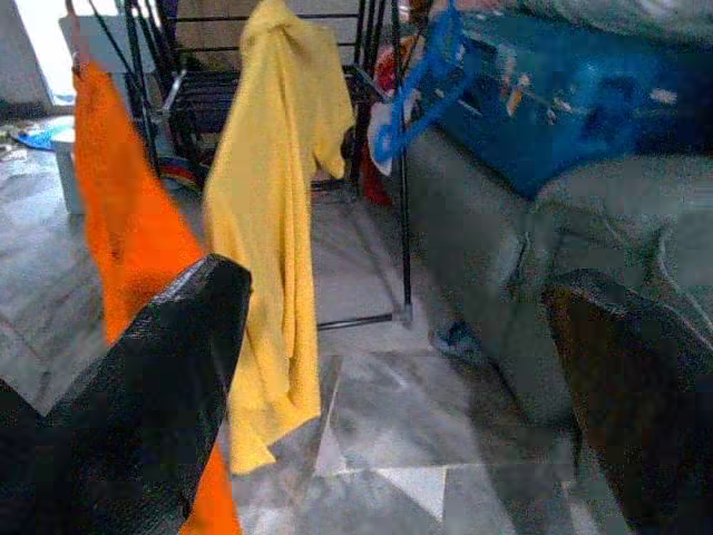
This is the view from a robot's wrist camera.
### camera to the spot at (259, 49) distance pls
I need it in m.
0.42

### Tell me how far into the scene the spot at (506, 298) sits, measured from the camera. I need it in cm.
82

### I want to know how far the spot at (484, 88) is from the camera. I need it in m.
0.87

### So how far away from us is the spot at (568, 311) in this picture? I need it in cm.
9

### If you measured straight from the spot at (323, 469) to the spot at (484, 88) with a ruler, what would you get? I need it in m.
0.78

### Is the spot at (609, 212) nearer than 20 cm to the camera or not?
no

